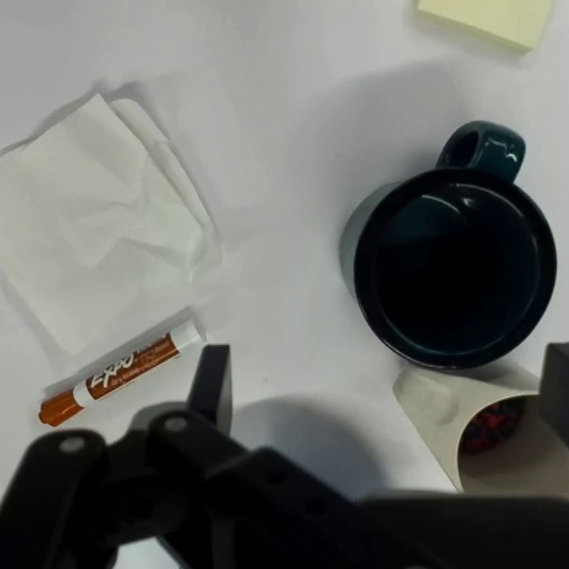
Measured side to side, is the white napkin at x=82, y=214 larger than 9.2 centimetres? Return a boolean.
true
